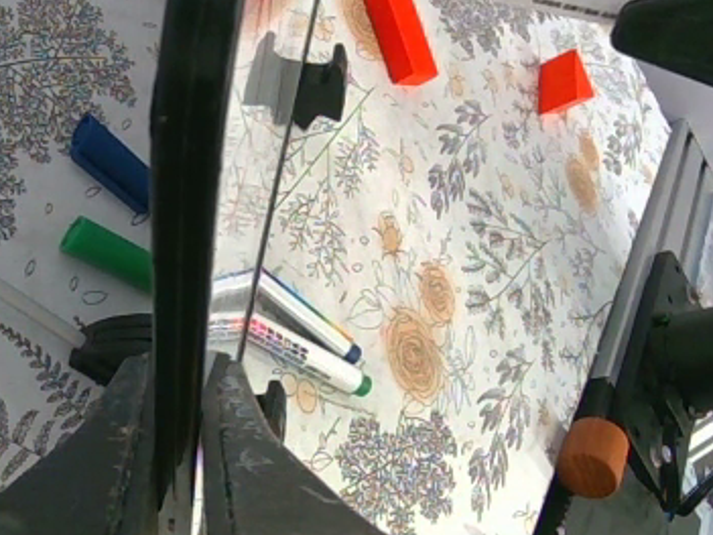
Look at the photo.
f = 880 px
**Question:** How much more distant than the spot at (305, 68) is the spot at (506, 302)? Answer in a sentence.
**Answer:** The spot at (506, 302) sits 11.2 cm further back.

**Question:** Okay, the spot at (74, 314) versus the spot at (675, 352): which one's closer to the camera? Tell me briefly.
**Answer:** The spot at (74, 314).

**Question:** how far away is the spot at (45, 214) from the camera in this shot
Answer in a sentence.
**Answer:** The spot at (45, 214) sits about 25.3 cm away.

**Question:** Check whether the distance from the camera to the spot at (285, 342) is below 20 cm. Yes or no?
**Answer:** no

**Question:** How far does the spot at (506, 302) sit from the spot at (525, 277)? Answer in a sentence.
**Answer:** That's roughly 3.1 cm.

